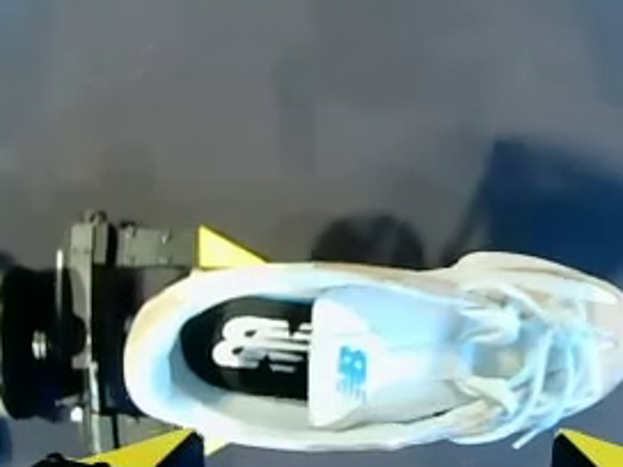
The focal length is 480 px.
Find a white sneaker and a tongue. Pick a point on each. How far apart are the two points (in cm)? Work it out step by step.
White sneaker: pixel (431, 335), depth ≈ 20.9 cm
Tongue: pixel (385, 351), depth ≈ 20.5 cm
Difference in the image plane ≈ 2.1 cm
Depth difference = 20.9 − 20.5 = 0.4 cm
Straight-line distance = √(difference in the image plane² + depth difference²) = √(2.1² + 0.4²) = 2.1 cm
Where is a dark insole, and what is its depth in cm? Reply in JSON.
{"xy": [243, 346], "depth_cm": 24.7}
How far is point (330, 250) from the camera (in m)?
0.293
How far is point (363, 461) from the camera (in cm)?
29.4
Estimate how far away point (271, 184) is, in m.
0.289
